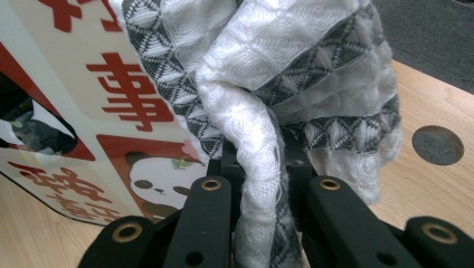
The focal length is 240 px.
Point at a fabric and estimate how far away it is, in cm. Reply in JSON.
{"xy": [261, 66], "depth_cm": 6.8}
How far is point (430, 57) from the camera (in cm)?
104.7
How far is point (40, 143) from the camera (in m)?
0.178
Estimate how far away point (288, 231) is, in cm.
7.3
